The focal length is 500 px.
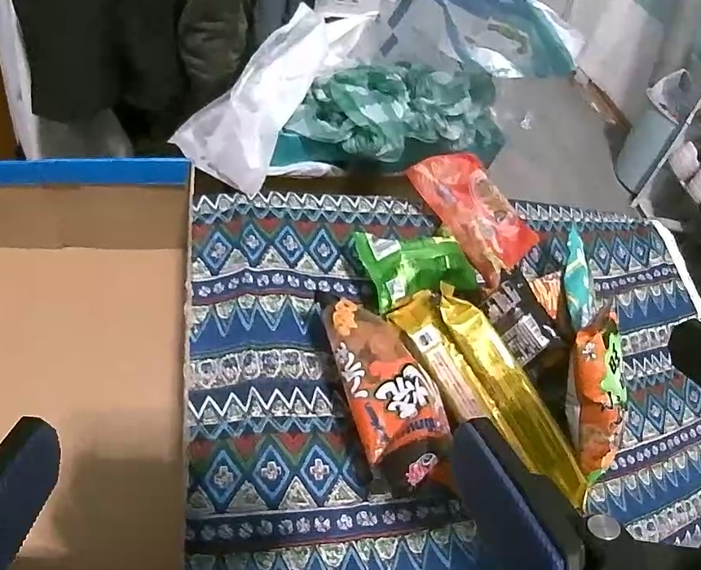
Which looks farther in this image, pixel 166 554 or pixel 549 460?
pixel 549 460

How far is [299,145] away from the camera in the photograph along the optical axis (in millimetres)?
566

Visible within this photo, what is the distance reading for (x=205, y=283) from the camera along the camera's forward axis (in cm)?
42.2

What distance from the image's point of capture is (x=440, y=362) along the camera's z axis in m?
0.389

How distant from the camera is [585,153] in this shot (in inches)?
56.14

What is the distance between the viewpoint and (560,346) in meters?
0.406

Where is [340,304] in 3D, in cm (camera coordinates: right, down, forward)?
(-0.7, 1.4, 36.2)

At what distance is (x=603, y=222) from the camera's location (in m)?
0.586

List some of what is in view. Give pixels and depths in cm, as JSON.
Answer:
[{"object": "green crinkled packet", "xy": [407, 269], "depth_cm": 42.4}, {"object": "flat red-orange pouch", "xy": [472, 212], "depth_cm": 49.8}, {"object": "long gold foil packets", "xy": [492, 375], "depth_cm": 37.3}, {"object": "blue patterned cloth", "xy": [264, 383], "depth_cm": 36.5}]

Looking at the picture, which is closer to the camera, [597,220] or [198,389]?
[198,389]

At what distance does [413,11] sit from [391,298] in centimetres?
39.0

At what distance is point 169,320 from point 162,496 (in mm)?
147

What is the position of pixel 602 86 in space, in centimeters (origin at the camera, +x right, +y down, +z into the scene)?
(100.5, -73.8, 164.6)

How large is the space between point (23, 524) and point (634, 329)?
602 mm

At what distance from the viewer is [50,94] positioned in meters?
0.509

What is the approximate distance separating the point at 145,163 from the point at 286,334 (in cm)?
17.3

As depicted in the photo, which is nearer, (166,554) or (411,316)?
(166,554)

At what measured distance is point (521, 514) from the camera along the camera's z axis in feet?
0.267
